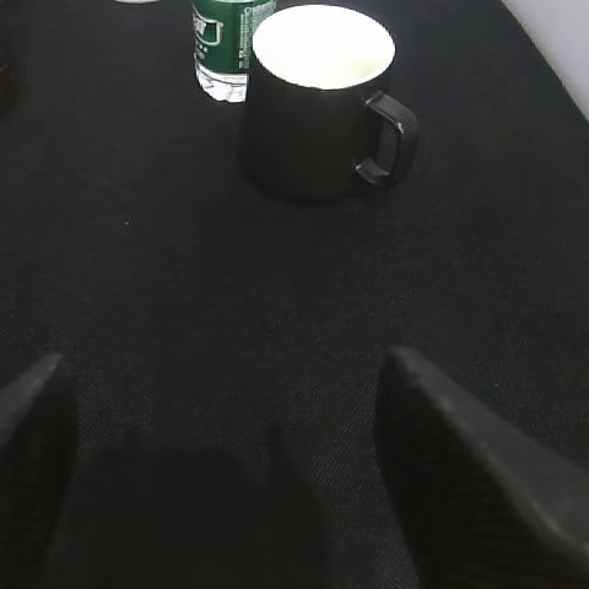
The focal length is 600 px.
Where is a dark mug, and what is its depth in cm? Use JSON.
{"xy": [319, 104], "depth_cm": 30.4}
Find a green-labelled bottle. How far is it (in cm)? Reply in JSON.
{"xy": [227, 43], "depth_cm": 38.0}
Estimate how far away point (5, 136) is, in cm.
39.0
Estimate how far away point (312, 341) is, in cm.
29.9
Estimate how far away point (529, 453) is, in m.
0.08
